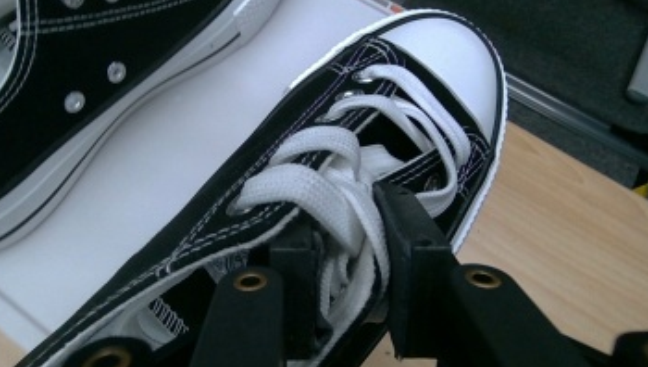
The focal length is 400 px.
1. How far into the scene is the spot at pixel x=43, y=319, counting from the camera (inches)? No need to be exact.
Somewhere near 7 in.
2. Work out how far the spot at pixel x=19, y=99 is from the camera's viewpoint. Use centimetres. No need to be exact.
The spot at pixel x=19, y=99 sits about 14 cm away.
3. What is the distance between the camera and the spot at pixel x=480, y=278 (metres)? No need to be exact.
I'd say 0.07 m.
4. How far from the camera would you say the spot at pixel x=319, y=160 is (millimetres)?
Somewhere near 107 mm.
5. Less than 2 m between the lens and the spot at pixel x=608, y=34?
Yes
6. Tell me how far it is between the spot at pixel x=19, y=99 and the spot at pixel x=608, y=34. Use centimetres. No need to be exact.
Around 191 cm.
